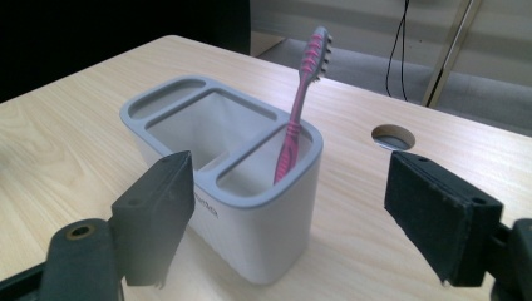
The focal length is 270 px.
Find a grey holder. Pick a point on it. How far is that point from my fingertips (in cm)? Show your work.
Where the fingertips would meet: pixel (287, 166), depth: about 11.2 cm
Grey holder: pixel (251, 231), depth: about 15.1 cm
Forward = object depth - fingertip depth = 15.1 - 11.2 = 3.9 cm
Right of the fingertips: about -1.7 cm
Down from the fingertips: about 3.9 cm
Total distance = sqrt(forward^2 + right^2 + down^2) = sqrt(3.9^2 + (-1.7)^2 + 3.9^2) = 5.8 cm
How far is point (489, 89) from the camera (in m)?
1.512
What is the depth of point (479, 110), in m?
1.391
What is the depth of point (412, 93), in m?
1.466
